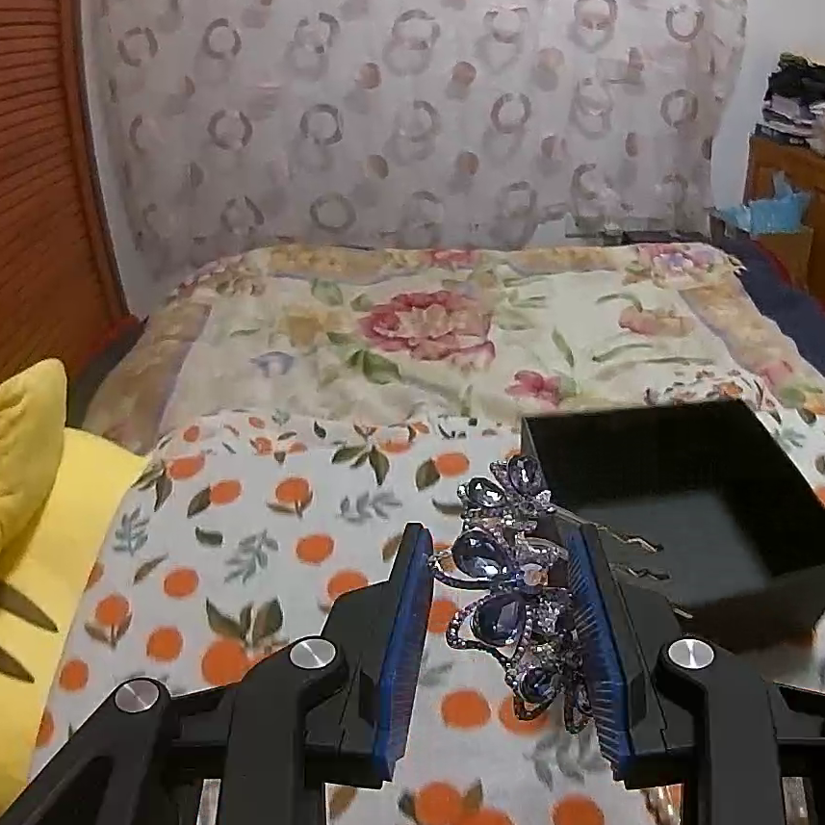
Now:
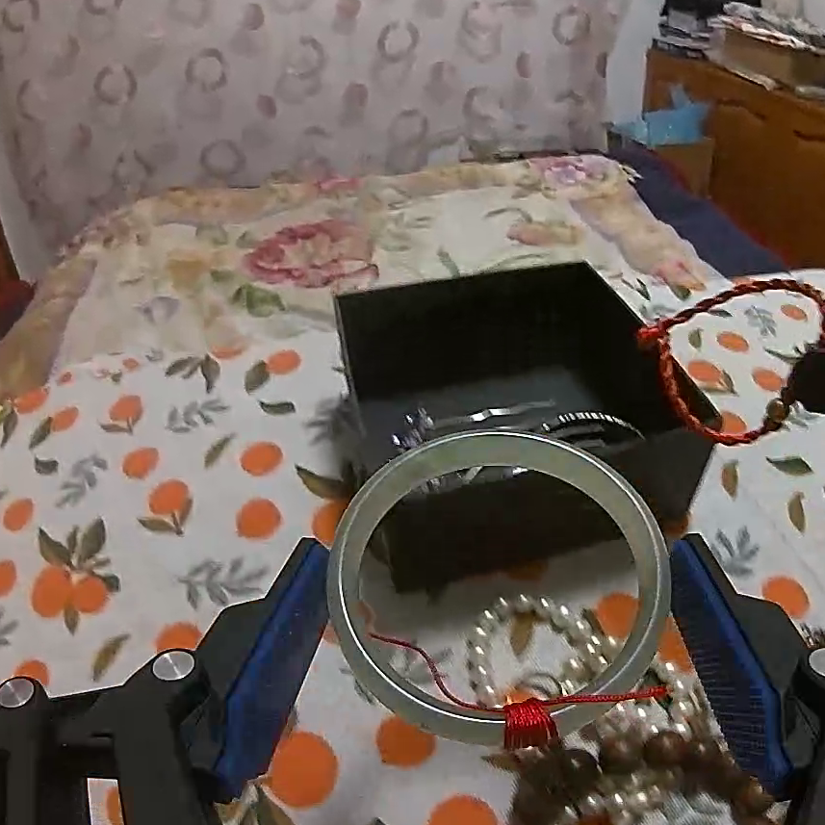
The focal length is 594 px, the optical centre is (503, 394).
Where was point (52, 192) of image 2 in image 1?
[159, 225]
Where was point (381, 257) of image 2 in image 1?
[497, 335]
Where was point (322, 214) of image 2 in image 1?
[438, 284]
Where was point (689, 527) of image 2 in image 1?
[814, 643]
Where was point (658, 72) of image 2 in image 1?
[761, 158]
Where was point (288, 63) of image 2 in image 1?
[400, 124]
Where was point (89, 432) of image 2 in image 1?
[254, 510]
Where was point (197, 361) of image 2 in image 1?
[364, 451]
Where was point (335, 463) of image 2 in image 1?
hidden
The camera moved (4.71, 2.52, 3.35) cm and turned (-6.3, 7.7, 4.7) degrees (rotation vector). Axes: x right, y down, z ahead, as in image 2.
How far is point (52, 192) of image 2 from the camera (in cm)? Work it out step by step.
Same point in image 1: (159, 225)
Lens distortion: too large to triangulate
Depth ~ 154.8 cm
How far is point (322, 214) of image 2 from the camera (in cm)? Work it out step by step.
Same point in image 1: (438, 284)
Lens distortion: too large to triangulate
Depth ~ 117.5 cm
